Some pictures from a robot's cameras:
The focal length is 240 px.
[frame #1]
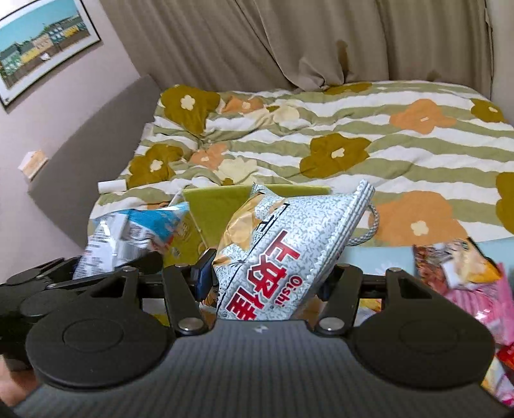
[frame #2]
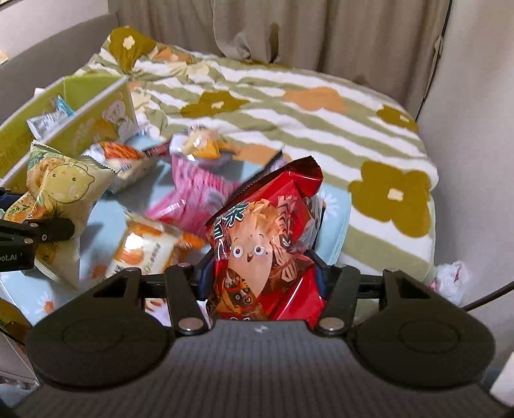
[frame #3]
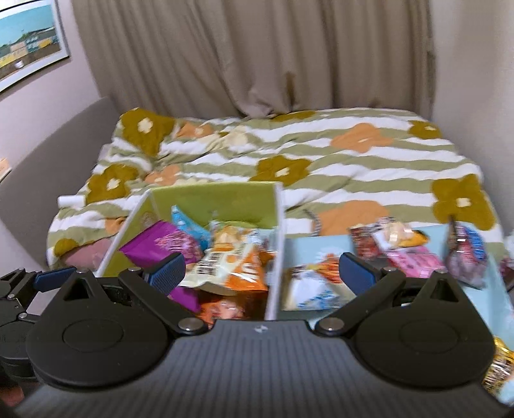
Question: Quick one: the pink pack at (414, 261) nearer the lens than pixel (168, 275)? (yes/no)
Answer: no

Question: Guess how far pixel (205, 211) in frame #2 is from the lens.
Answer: Seen from the camera, pixel (205, 211) in frame #2 lies at a depth of 25.1 centimetres.

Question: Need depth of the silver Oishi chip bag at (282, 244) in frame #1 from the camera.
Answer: Judging by eye, the silver Oishi chip bag at (282, 244) in frame #1 is 10.2 centimetres from the camera.

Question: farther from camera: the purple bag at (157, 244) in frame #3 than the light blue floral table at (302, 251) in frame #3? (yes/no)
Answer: no

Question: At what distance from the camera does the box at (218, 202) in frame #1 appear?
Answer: The distance between the lens and the box at (218, 202) in frame #1 is 36.7 centimetres.

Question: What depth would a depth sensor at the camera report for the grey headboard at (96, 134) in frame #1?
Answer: Judging by eye, the grey headboard at (96, 134) in frame #1 is 100.5 centimetres from the camera.

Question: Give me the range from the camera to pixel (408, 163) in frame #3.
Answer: The camera is separated from pixel (408, 163) in frame #3 by 79.7 centimetres.

